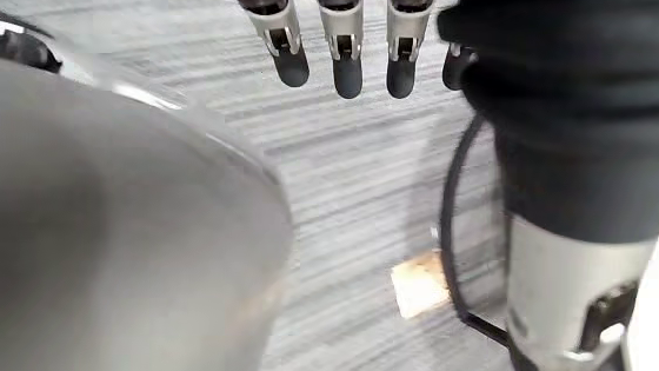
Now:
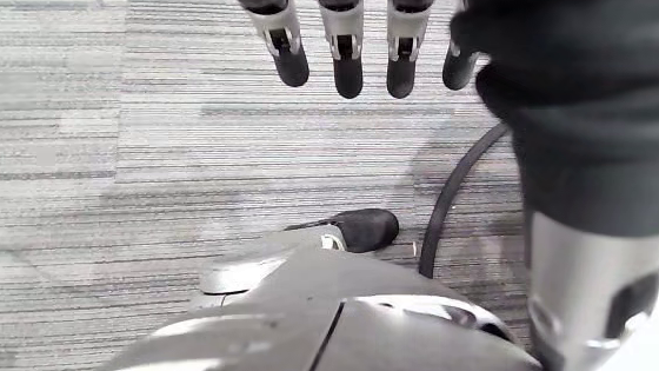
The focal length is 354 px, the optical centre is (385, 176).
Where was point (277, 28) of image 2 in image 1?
on the gripper
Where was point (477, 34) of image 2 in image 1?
on the gripper
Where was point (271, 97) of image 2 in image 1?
[290, 132]
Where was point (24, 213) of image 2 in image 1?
hidden
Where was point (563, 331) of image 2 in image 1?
on the gripper
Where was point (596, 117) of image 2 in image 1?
on the gripper
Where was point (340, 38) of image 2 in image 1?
on the gripper
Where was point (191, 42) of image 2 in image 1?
[190, 90]
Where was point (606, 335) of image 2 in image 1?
on the gripper
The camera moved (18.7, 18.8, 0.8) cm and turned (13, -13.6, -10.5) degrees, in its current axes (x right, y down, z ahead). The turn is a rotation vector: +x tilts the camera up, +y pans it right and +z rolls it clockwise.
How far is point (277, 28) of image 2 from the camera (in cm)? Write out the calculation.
Same point in image 1: it moves with the camera, so can't triangulate
Depth ~ 14.0 cm
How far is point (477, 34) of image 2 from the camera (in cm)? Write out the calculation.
Same point in image 1: it moves with the camera, so can't triangulate
Depth ~ 6.0 cm
